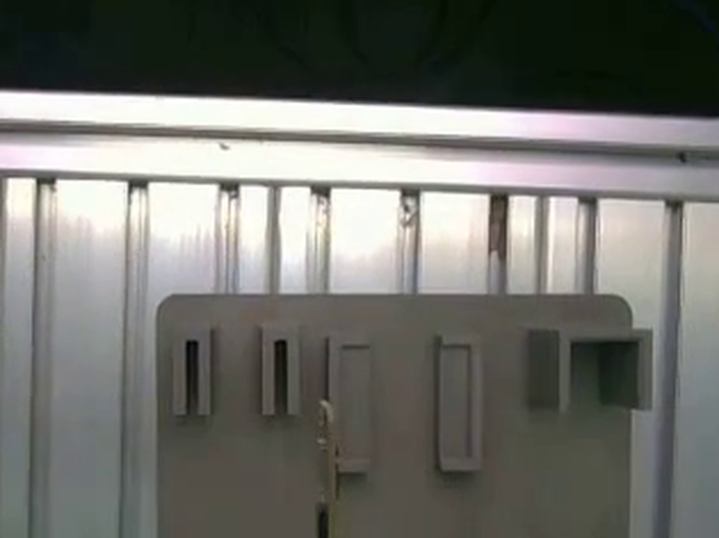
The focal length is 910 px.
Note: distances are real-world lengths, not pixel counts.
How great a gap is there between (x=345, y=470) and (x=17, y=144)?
0.653 ft

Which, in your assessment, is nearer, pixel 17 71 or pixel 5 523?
pixel 5 523

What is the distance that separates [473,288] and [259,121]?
11.9 cm

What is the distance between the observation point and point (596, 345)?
0.406m

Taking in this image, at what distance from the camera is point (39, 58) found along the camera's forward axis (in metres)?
1.200

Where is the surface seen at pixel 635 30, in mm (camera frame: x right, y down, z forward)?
(380, -329, 1318)

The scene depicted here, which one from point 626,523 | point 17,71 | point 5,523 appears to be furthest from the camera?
point 17,71

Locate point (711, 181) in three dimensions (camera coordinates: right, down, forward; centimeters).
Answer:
(15.7, -3.9, 42.4)

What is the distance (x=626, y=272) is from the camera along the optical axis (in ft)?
1.368

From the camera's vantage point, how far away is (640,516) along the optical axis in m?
0.413

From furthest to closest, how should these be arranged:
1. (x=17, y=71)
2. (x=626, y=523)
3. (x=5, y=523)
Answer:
(x=17, y=71)
(x=626, y=523)
(x=5, y=523)

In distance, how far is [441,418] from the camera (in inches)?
15.24

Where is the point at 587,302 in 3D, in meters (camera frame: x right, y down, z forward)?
(0.099, 0.015, 0.408)

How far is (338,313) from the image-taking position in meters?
0.390

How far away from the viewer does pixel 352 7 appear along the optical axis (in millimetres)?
1263

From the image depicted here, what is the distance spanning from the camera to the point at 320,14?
1256 millimetres

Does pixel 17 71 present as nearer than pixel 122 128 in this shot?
No

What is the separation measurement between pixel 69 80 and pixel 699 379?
1.000 m

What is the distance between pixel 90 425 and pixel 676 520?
26.6 cm

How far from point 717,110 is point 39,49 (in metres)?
0.940

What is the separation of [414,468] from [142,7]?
99.1 cm

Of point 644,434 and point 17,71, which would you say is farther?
point 17,71

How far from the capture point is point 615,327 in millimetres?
370
